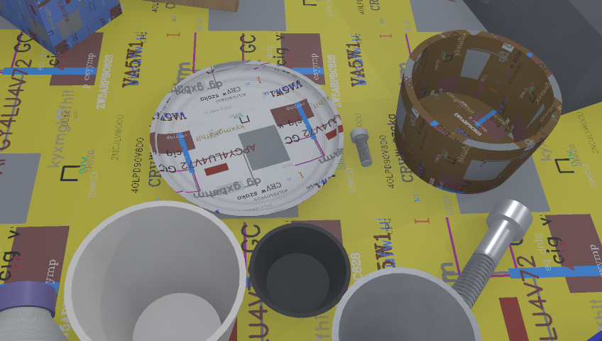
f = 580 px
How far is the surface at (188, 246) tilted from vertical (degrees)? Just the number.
8

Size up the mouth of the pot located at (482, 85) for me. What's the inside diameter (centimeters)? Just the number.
9.1

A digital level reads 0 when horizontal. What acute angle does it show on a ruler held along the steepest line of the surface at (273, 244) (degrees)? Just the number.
70

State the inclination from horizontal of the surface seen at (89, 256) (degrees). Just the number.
82

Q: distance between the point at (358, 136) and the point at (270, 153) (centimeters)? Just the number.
6.3

